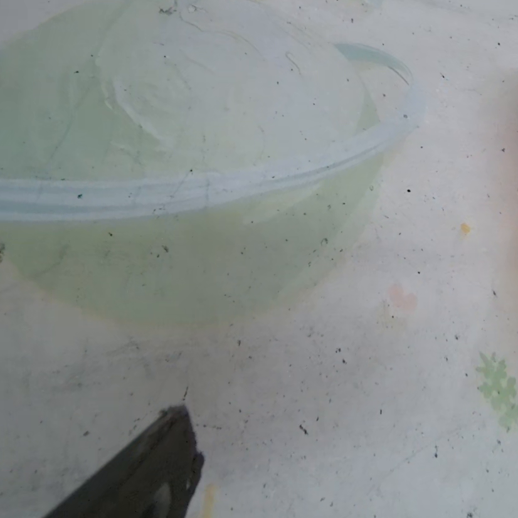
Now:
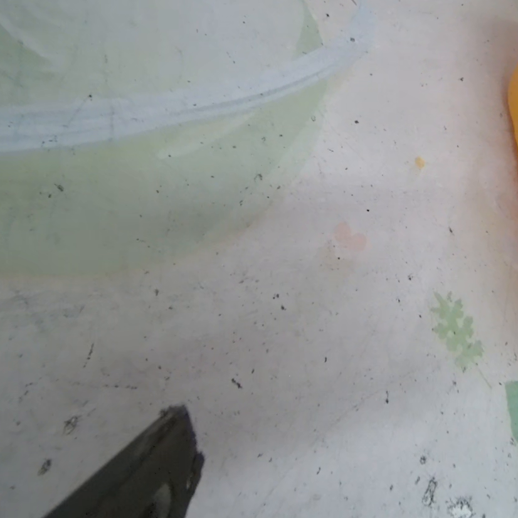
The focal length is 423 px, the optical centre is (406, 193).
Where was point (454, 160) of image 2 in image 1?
[497, 226]
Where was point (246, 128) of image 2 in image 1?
[315, 197]
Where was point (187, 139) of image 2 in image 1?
[266, 207]
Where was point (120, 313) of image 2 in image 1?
[210, 360]
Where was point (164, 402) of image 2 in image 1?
[243, 443]
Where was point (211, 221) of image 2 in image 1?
[284, 280]
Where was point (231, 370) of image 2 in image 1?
[299, 417]
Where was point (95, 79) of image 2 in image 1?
[195, 156]
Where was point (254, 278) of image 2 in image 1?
[320, 332]
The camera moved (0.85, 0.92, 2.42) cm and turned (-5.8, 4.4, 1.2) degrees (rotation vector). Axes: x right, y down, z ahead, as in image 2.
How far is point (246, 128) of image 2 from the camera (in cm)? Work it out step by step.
In image 1: (315, 197)
Lens distortion: small
Corrected for the turn = (315, 197) rotated by (5.8, -4.4, -1.2) degrees = (280, 156)
Disparity in x = 280 - 246 = 34 px
Pixels from centre = 280 - 406 = -126 px
Depth = (focal length · move right - pixels from centre · move ahead) / disparity = (423 · 0.85 - (-126) · 2.42) / 34 = (359.55 - (-304.92)) / 34 = 664.47 / 34 = 19.5 cm
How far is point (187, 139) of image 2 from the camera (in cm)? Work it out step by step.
In image 1: (266, 207)
Lens distortion: small
Corrected for the turn = (266, 207) rotated by (5.8, -4.4, -1.2) degrees = (229, 167)
Disparity in x = 229 - 187 = 42 px
Pixels from centre = 229 - 406 = -177 px
Depth = (focal length · move right - pixels from centre · move ahead) / disparity = (423 · 0.85 - (-177) · 2.42) / 42 = (359.55 - (-428.34)) / 42 = 787.89 / 42 = 18.8 cm
